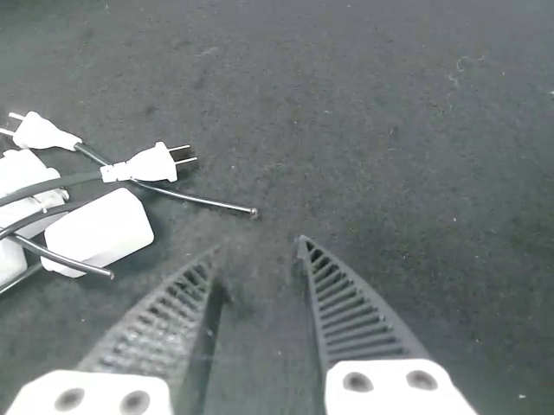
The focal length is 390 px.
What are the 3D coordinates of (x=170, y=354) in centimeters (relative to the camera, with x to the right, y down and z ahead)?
(-2.3, 3.5, 8.9)

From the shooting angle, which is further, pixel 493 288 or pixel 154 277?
pixel 154 277

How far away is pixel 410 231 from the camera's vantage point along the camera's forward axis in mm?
199

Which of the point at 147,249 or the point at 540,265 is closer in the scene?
the point at 540,265

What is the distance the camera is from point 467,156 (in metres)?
0.21

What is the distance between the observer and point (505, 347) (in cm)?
16.9

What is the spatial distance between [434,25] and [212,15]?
0.518ft

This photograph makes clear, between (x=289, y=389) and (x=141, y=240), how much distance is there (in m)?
0.10

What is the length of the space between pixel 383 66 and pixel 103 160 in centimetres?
18.5

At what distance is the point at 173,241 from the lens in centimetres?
21.3

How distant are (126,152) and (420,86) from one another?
185 millimetres

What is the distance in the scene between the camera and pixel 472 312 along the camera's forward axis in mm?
178

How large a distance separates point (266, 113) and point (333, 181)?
0.07 meters

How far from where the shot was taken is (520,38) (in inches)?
9.70

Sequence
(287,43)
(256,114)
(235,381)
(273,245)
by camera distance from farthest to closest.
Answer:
(287,43)
(256,114)
(273,245)
(235,381)

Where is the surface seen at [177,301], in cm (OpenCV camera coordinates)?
(-2.5, 2.7, 10.6)

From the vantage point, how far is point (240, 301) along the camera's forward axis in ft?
0.64

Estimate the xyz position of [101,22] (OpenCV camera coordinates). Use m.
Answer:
(-0.134, -0.142, 0.311)

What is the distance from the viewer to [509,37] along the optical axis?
248 millimetres

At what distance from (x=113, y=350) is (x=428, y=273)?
0.15 meters

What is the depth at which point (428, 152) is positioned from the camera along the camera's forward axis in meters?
0.22

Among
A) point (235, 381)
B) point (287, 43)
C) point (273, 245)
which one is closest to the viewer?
point (235, 381)

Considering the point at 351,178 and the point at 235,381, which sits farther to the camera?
the point at 351,178
